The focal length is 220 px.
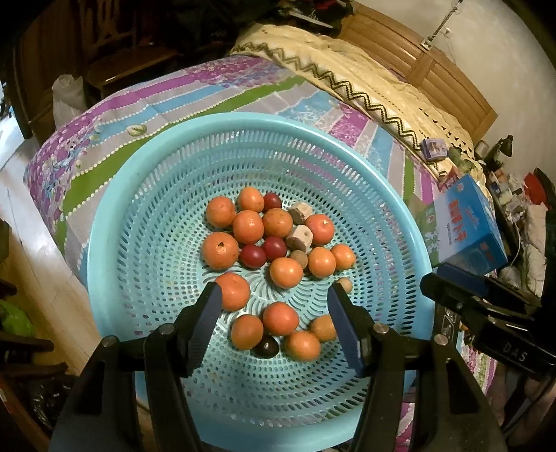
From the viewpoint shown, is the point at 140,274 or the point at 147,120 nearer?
the point at 140,274

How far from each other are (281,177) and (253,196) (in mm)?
56

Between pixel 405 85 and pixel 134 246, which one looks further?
pixel 405 85

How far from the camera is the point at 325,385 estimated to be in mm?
173

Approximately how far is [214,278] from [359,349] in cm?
20.3

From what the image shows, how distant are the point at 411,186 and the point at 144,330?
2.116 ft

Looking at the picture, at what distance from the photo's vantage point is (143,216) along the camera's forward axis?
17.3 centimetres

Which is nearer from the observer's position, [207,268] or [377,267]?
[207,268]

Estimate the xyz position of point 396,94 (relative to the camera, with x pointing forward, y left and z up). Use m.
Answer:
(0.777, -0.565, 0.633)

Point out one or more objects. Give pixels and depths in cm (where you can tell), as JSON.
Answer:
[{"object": "cream quilt", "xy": [365, 76], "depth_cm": 75.4}, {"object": "turquoise perforated basket", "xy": [102, 226], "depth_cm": 11.8}, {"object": "blue carton", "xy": [467, 223]}]

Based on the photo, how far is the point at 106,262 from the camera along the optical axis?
0.366ft

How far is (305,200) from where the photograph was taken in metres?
0.33

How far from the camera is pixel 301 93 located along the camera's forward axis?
0.55 metres

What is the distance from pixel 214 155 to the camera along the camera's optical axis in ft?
0.80

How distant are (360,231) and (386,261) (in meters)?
0.06

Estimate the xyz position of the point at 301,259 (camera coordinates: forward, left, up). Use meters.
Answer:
(0.267, -0.029, -0.042)

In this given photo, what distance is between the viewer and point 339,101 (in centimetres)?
63.8

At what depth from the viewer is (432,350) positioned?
2.22 inches
